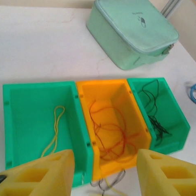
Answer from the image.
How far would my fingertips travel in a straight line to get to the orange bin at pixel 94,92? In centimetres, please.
26.4 centimeters
